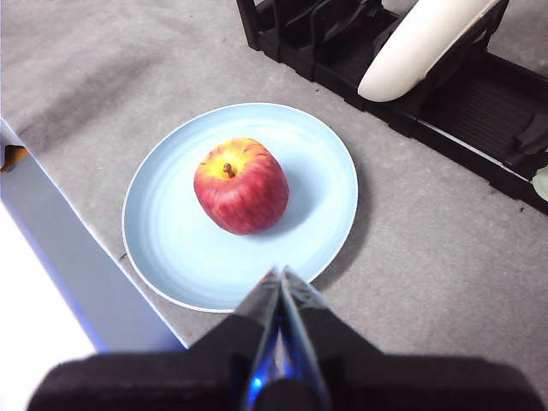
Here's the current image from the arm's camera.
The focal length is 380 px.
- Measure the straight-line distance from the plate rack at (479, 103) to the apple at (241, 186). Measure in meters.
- 0.237m.
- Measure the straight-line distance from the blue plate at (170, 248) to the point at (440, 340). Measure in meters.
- 0.219m.
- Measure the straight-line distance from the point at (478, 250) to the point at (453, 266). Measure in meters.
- 0.023m.
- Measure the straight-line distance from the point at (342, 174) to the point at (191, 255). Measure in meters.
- 0.145m.
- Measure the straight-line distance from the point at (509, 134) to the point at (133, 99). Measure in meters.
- 0.378m.
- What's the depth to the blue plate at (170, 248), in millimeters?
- 328mm.
